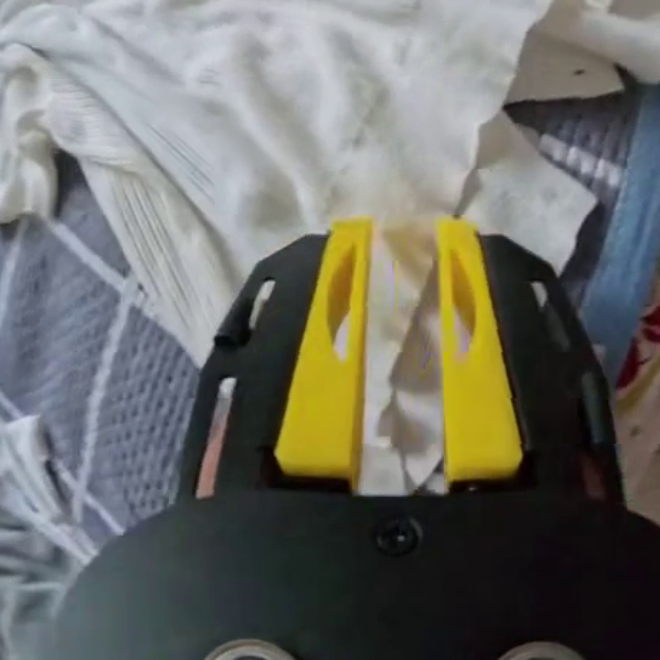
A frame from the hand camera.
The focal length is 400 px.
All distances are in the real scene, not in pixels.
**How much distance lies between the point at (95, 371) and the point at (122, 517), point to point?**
11.9 cm

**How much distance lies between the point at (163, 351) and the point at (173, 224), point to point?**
8.3 cm

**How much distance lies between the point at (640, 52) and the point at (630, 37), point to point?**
0.9 cm

